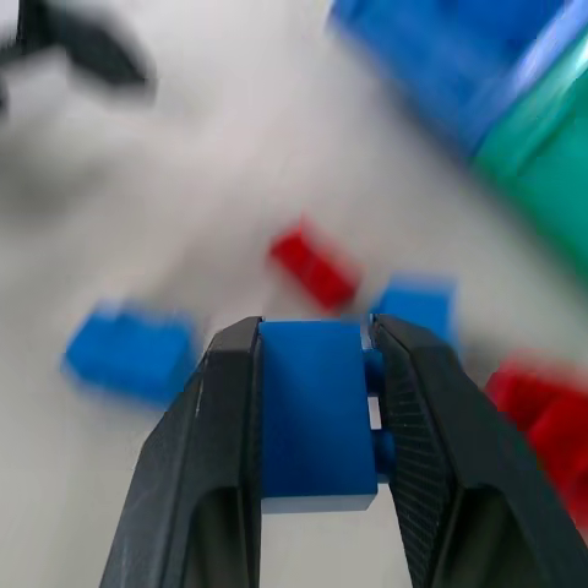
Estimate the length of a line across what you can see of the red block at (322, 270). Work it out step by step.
Actual size ≈ 3.5 cm
Edge pixels: (284, 234), (352, 299)
Apparent size = √((352 − 284)² + (299 − 234)²) = 94 px
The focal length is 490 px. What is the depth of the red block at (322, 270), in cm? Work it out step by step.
Distance from the camera = focal length × actual size / apparent size = 490 × 3.5 / 94 = 18.2 cm
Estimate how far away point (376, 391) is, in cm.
9.3
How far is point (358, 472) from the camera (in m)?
0.08
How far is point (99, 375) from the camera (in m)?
0.14
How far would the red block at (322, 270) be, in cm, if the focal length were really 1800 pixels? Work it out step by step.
Distance from the camera = focal length × actual size / apparent size = 1800 × 3.5 / 94 = 67.0 cm
